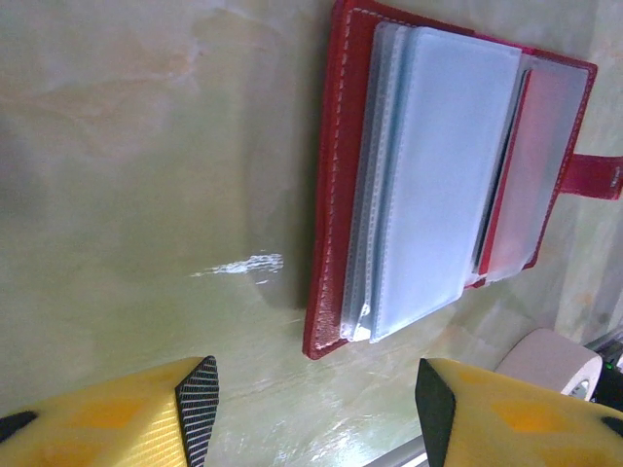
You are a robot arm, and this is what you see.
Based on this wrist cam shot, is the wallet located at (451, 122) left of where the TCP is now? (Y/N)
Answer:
N
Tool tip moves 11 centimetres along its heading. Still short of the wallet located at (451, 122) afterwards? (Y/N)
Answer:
N
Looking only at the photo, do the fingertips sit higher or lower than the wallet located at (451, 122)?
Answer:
lower
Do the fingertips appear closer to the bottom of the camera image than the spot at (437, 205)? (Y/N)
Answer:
Y
